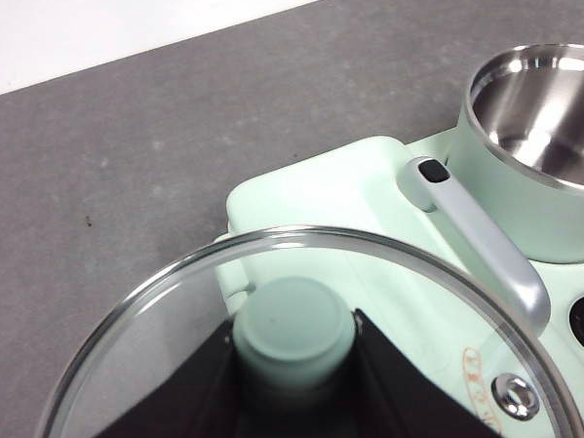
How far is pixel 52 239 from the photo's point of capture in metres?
0.457

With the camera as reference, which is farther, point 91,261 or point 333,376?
point 91,261

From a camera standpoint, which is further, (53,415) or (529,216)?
(529,216)

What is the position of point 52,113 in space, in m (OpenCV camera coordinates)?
(-0.310, -0.136, 0.578)

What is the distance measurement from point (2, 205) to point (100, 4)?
0.281 meters

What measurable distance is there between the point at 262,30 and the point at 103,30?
0.219 metres

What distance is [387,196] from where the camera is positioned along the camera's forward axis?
34.7 cm

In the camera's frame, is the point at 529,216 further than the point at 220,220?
No

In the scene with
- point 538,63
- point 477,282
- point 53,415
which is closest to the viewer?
point 53,415

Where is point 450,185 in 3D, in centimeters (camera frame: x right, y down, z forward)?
(10.8, -2.3, 30.1)

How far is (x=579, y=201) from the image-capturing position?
0.282 meters

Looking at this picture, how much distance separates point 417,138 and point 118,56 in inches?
17.11

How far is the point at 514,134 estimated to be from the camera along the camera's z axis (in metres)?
0.406

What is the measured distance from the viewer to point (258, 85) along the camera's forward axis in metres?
0.584

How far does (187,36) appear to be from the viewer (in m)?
0.655

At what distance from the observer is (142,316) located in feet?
0.510

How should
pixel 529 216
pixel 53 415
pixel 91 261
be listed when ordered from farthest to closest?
pixel 91 261
pixel 529 216
pixel 53 415

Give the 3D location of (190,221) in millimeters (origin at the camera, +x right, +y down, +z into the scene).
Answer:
(-105, 3, 459)

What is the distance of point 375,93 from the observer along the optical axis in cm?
55.6

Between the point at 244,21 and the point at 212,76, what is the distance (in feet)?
0.435

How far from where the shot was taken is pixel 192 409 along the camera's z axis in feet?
0.252

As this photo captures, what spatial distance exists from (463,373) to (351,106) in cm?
44.1

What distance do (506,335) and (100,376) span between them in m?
0.135
